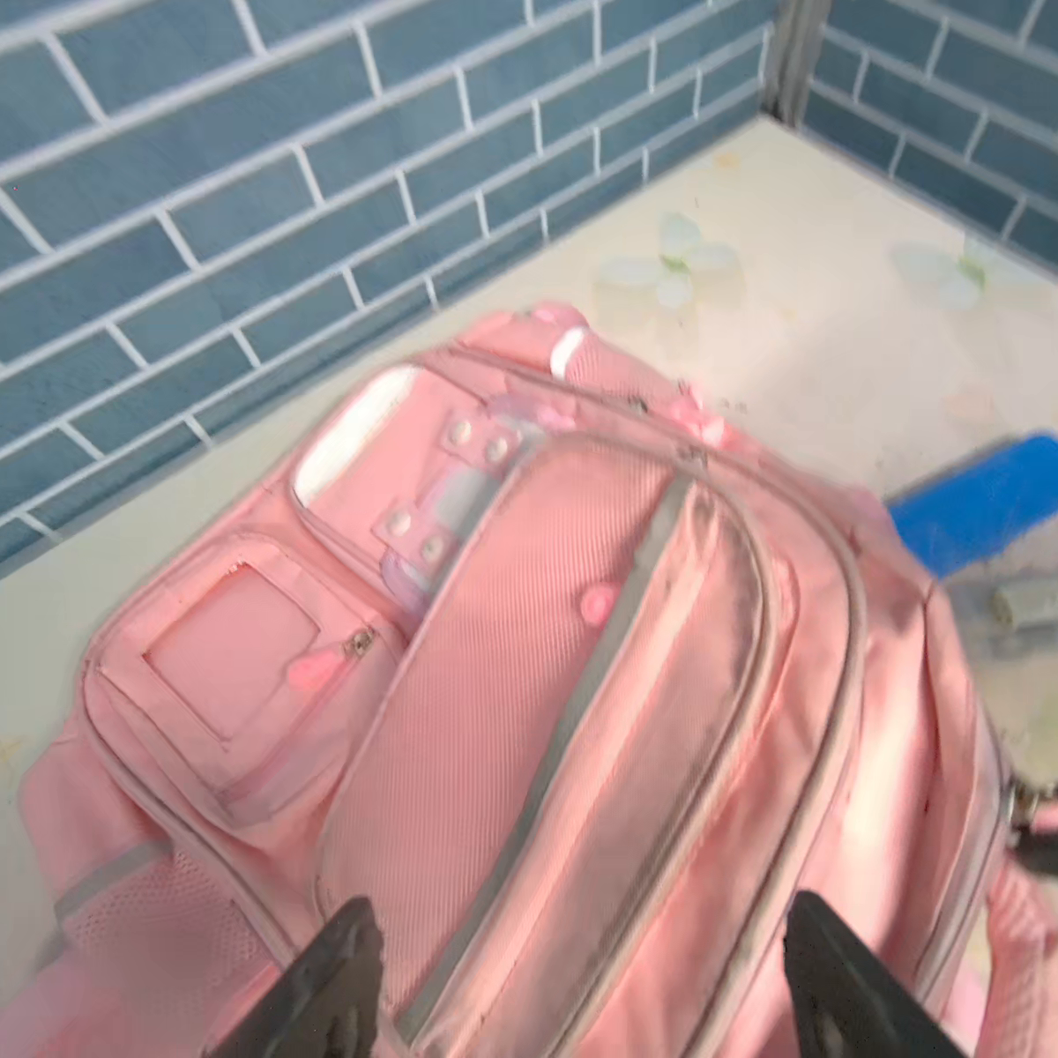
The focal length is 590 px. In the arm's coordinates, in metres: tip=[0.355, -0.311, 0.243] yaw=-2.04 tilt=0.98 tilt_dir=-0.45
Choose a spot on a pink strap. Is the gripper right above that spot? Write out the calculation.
Pink strap: at (1025, 1023)
Going straight down, the gripper lands at: (577, 931)
Offset right in the picture ≈ 0.124 m
Offset up in the picture ≈ -0.021 m
Picture right, in the arm's axes = (cos(yaw), sin(yaw)) = (cos(-2.04), sin(-2.04)) = (-0.452, -0.892)
Picture up, in the arm's axes = (-sin(yaw), cos(yaw)) = (0.892, -0.452)
Move = offset right · picture right + offset up · picture up = 0.124 · (-0.452, -0.892) + (-0.021) · (0.892, -0.452) = (-0.075, -0.101) m
New position = tip + move = (0.355, -0.311) + (-0.075, -0.101) = (0.280, -0.412) m
Distance to move = √((-0.075)² + (-0.101)²) = 0.126 m
Lined up (within 0.02 m)? 0.126 ≥ 0.02, so no
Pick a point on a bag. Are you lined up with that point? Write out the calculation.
Bag: at (543, 677)
Going straight down, the gripper lands at: (577, 931)
Offset right in the picture ≈ -0.014 m
Offset up in the picture ≈ 0.090 m
Picture right, in the arm's axes = (cos(yaw), sin(yaw)) = (cos(-2.04), sin(-2.04)) = (-0.452, -0.892)
Picture up, in the arm's axes = (-sin(yaw), cos(yaw)) = (0.892, -0.452)
Move = offset right · picture right + offset up · picture up = -0.014 · (-0.452, -0.892) + 0.090 · (0.892, -0.452) = (0.087, -0.028) m
New position = tip + move = (0.355, -0.311) + (0.087, -0.028) = (0.442, -0.339) m
Distance to move = √(0.087² + (-0.028)²) = 0.091 m
Lined up (within 0.02 m)? 0.091 ≥ 0.02, so no
